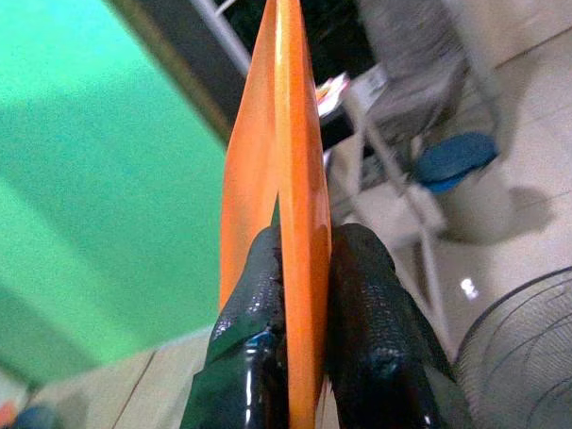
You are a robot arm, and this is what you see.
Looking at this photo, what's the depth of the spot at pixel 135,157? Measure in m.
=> It's about 0.342 m away.
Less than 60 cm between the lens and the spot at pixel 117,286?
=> Yep.
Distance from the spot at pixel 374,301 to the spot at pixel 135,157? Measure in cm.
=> Straight line: 32.1 cm.
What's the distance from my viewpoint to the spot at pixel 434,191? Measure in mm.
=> That's 1093 mm.
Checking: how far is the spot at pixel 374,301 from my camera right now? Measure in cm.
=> I'd say 6.5 cm.
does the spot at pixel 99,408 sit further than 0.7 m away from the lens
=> Nope.
